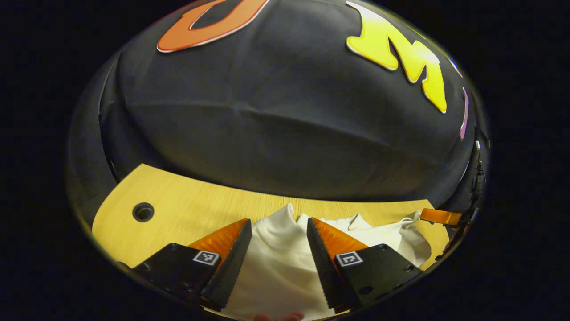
What's the z-distance of the wooden table at pixel column 187, row 209 from the camera? -> 7.2 inches
What's the z-distance of the surface at column 213, row 199 from the camera? -> 8.7 inches
What's the z-distance of the surface at column 360, row 247 from the camera? -> 3.0 inches
What's the z-distance of the surface at column 249, row 90 from the camera? -> 7.0 inches
What's the z-distance of the surface at column 357, row 117 from the camera? -> 7.8 inches
What's the z-distance of the surface at column 384, row 218 from the camera? -> 10.1 inches
Tell me if the surface at column 343, row 187 is nearer to the camera than 20 inches. -> Yes
